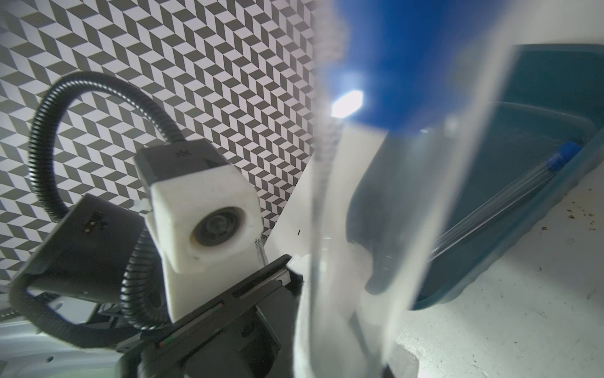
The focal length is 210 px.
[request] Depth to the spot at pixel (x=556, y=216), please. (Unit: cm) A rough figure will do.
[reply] 18 cm
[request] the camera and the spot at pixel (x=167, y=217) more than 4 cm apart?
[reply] Yes
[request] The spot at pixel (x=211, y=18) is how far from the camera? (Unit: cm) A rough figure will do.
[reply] 42 cm
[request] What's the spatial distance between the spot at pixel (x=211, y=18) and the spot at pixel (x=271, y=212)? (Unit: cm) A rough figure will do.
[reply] 45 cm
